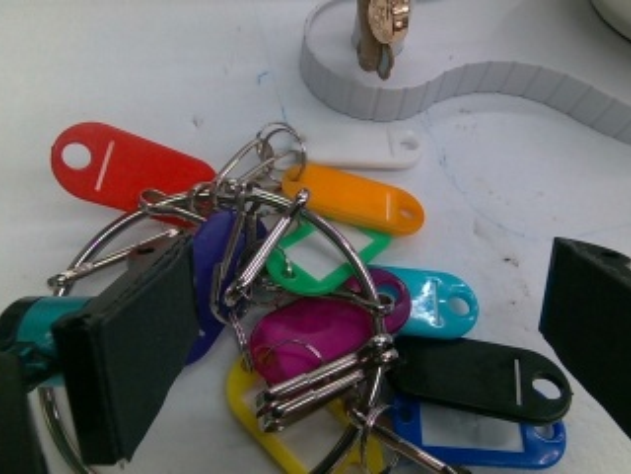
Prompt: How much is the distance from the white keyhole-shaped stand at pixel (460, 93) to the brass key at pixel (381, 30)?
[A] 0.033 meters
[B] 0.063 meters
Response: B

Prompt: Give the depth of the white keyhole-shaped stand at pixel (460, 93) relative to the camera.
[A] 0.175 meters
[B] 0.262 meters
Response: A

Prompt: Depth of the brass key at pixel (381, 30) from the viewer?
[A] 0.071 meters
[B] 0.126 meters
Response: B

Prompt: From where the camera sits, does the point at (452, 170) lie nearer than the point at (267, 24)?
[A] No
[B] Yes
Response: B

